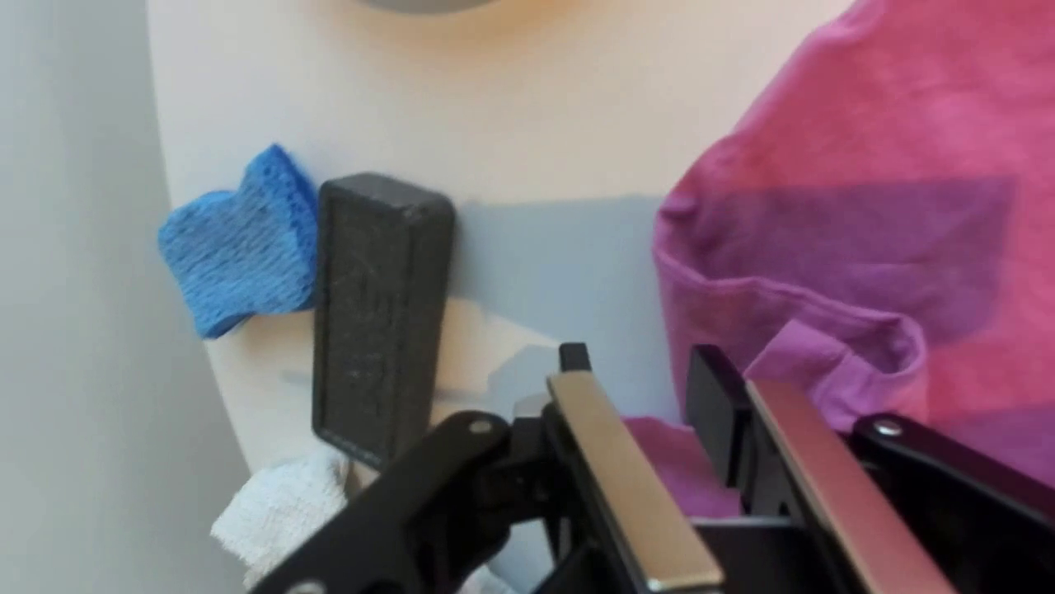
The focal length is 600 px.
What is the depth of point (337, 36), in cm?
25.5
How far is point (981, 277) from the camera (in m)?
0.16
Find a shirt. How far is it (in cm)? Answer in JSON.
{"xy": [898, 166], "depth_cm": 16.4}
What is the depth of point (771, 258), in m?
0.18
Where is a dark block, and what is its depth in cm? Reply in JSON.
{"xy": [375, 322], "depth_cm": 25.1}
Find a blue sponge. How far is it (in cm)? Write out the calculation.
Pixel: (243, 248)
Edges: (223, 190), (280, 312)
Span in the image = √((280 - 223)² + (312 - 190)²) = 135 px
Real span ≈ 6.5 cm
Distance from the camera = focal length × real span / span in the image = 600 × 6.5 / 135 = 28.9 cm
